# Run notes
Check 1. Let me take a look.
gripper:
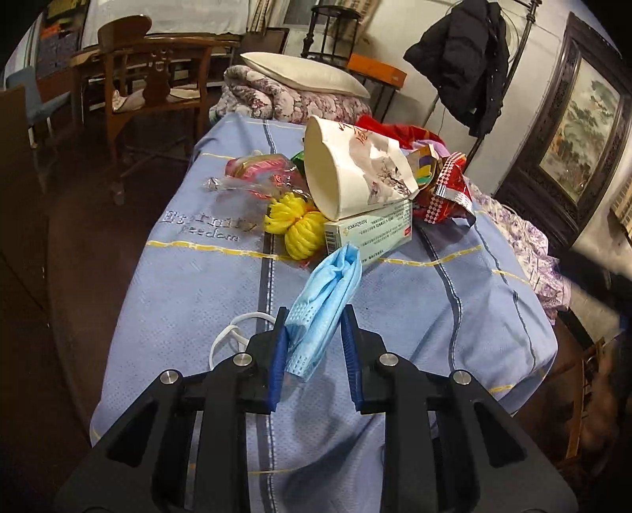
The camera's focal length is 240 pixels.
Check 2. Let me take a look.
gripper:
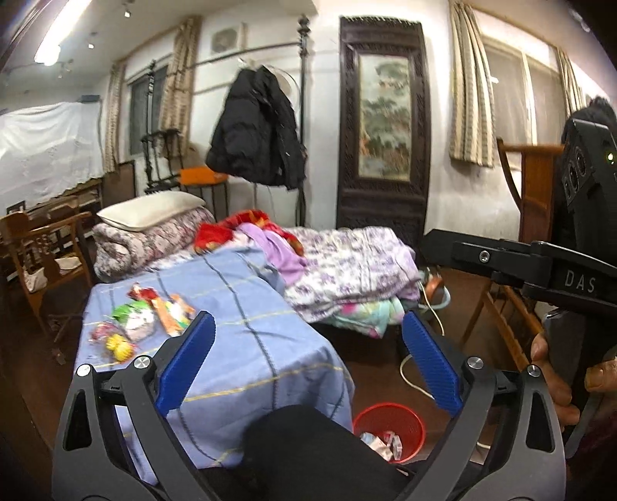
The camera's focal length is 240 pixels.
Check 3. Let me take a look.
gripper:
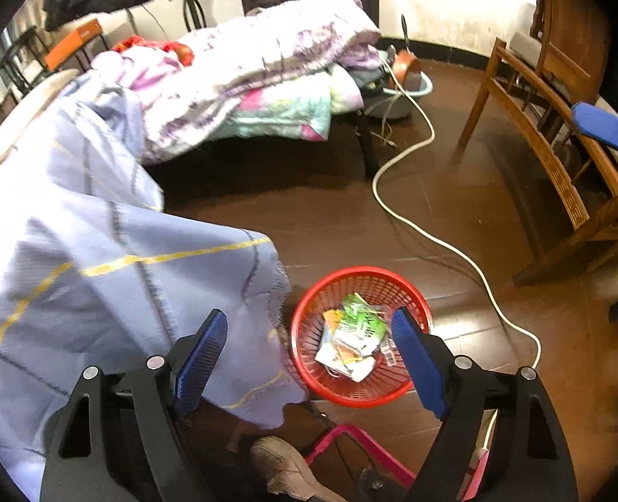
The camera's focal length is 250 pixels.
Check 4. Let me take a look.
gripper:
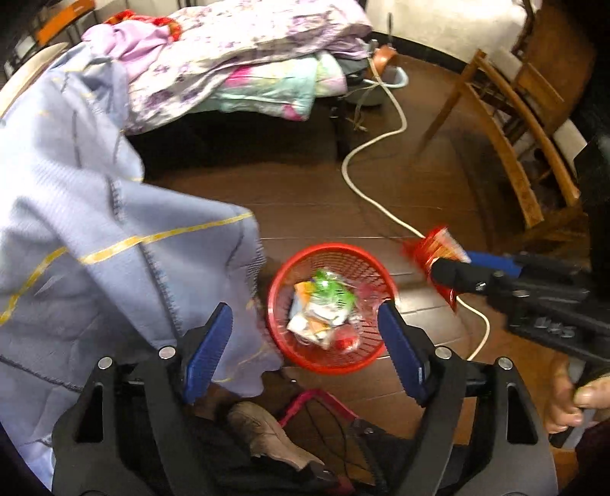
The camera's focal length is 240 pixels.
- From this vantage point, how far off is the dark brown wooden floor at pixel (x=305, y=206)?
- Approximately 60.5cm.
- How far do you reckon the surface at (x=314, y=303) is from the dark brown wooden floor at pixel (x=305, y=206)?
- Approximately 27.5cm.
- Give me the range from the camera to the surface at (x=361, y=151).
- Approximately 68.5cm.
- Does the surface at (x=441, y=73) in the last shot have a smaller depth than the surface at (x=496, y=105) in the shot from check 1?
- No.
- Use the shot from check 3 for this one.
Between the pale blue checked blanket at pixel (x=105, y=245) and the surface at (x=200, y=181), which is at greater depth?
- The surface at (x=200, y=181).
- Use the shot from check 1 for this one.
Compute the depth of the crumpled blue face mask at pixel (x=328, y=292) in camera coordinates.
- Approximately 11.9cm.
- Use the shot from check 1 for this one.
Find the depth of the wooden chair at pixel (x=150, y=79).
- Approximately 52.8cm.
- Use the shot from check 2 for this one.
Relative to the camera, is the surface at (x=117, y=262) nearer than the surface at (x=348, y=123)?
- Yes.
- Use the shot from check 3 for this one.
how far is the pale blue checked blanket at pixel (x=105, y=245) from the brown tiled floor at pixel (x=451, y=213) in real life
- Approximately 71.5cm.
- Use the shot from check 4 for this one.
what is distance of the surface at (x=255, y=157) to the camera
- Approximately 64.5cm.
